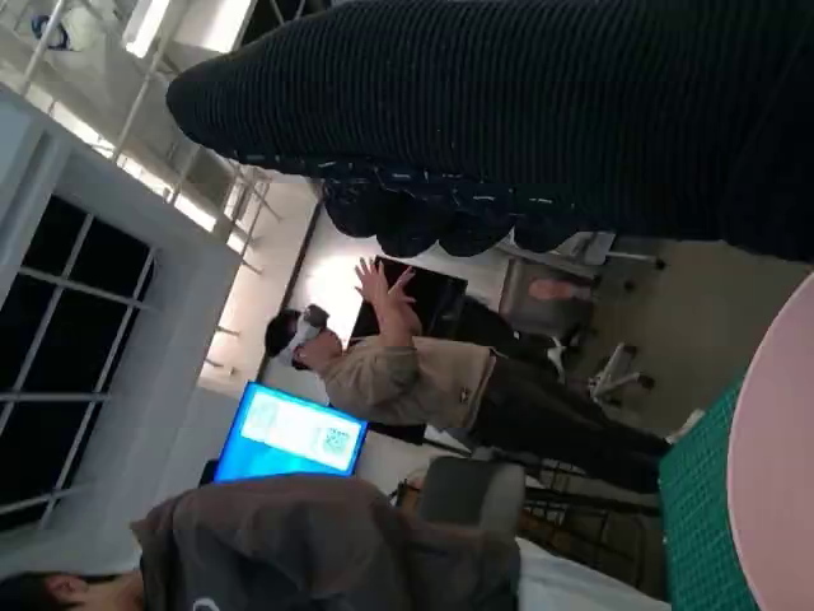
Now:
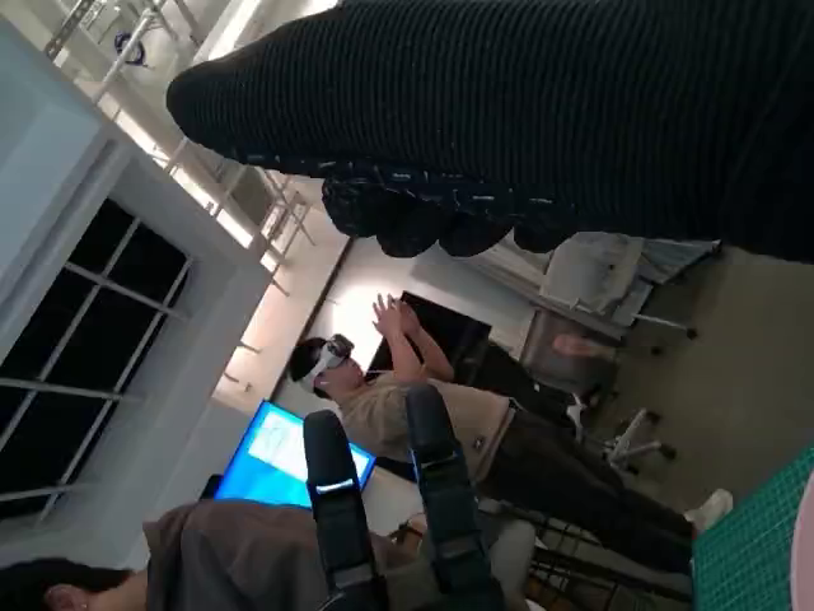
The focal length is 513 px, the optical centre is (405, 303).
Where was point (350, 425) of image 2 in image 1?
[334, 393]
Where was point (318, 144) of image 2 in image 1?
on the gripper
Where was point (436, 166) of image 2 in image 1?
on the gripper
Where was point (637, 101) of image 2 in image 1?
on the gripper
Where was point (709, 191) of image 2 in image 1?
on the gripper
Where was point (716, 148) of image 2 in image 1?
on the gripper
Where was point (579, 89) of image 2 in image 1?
on the gripper
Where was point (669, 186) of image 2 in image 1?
on the gripper
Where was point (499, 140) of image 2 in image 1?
on the gripper
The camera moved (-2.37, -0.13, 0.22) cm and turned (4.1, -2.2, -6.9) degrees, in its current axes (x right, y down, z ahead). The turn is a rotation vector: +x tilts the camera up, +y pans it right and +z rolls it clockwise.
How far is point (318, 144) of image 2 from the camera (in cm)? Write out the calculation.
Same point in image 1: it moves with the camera, so can't triangulate
Estimated depth ≈ 9.2 cm
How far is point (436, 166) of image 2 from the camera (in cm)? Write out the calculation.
Same point in image 1: it moves with the camera, so can't triangulate
Estimated depth ≈ 8.6 cm
